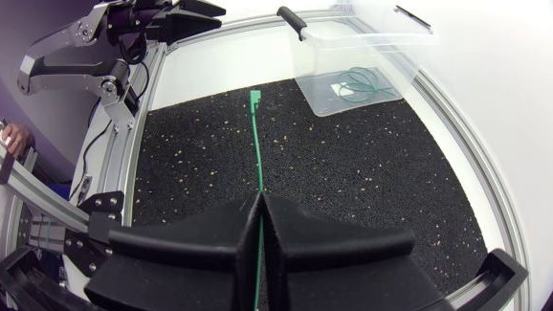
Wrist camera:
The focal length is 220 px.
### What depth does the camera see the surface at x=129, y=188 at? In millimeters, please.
It's roughly 323 millimetres from the lens.

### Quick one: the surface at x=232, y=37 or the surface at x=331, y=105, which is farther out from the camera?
The more distant is the surface at x=232, y=37.

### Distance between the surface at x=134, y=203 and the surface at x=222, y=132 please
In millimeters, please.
approx 212 millimetres

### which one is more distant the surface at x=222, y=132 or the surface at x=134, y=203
That's the surface at x=222, y=132.

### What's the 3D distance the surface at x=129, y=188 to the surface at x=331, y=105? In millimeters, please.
approx 402 millimetres

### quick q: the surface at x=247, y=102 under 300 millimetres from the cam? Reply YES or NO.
NO

